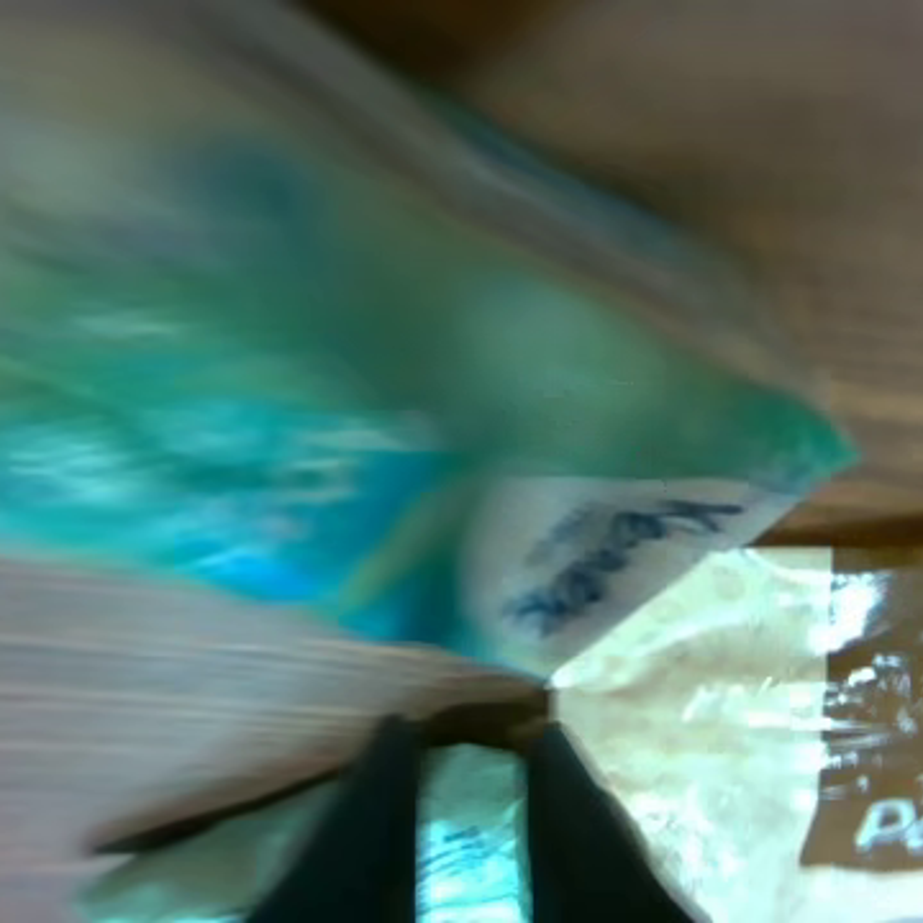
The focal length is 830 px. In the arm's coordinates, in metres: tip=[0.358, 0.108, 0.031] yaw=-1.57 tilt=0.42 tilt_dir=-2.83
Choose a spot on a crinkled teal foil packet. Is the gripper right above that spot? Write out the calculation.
Crinkled teal foil packet: at (196, 439)
Spot straight below the gripper: (462, 525)
Offset right in the image ≈ -0.030 m
Offset up in the image ≈ 0.025 m
Image right, in the arm's axes = (cos(yaw), sin(yaw)) = (cos(-1.57), sin(-1.57)) = (0.001, -1.000)
Image up, in the arm's axes = (-sin(yaw), cos(yaw)) = (1.000, 0.001)
Move = offset right · image right + offset up · image up = -0.030 · (0.001, -1.000) + 0.025 · (1.000, 0.001) = (0.025, 0.030) m
New position = tip + move = (0.358, 0.108) + (0.025, 0.030) = (0.383, 0.138) m
Length of the move = √(0.025² + 0.030²) = 0.039 m
Lined up (within 0.02 m)? 0.039 ≥ 0.02, so no
